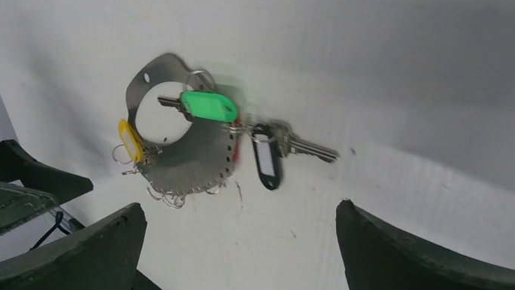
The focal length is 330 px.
**Question:** In a horizontally flipped copy of this photo, is the green tag located at x=210, y=105 to the left or right of the key located at x=292, y=145?
**Answer:** right

**Question:** If the picture were gradually cropped from its right side, which of the key located at x=292, y=145 or the green tag located at x=210, y=105 would survive longer?
**Answer:** the green tag

